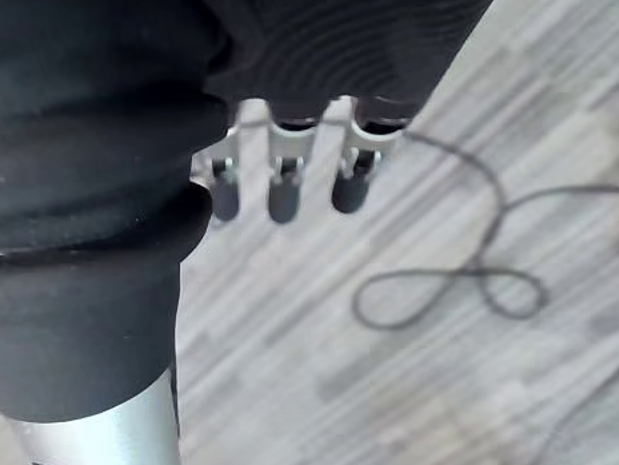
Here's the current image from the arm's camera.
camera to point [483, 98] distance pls 59.5 centimeters
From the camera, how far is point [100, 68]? 4.4 centimeters
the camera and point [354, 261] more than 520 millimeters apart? yes
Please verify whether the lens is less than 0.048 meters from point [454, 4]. no
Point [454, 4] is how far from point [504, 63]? 60.1 centimeters
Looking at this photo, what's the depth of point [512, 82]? 58.1 centimeters
